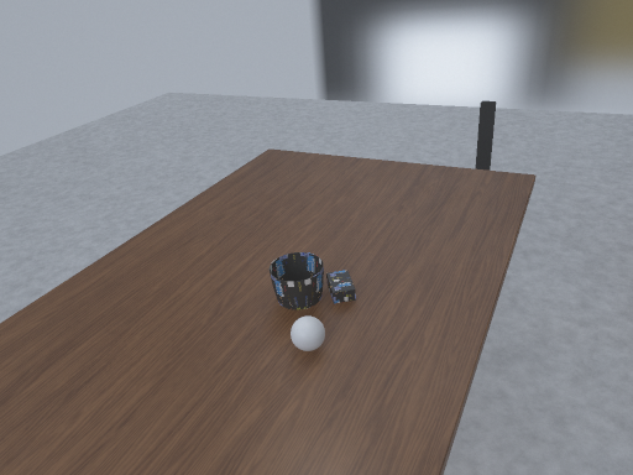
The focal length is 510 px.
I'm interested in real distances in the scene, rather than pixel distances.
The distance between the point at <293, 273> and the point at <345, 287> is 5.4 in.
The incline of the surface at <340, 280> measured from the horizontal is 0 degrees.
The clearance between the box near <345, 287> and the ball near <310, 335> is 4.4 in.
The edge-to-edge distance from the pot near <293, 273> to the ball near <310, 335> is 3.3 in.
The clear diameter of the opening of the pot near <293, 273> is 4.6 in.
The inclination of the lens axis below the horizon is 29 degrees.
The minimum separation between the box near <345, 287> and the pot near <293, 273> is 0.5 in.
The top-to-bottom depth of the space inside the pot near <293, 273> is 3.0 in.
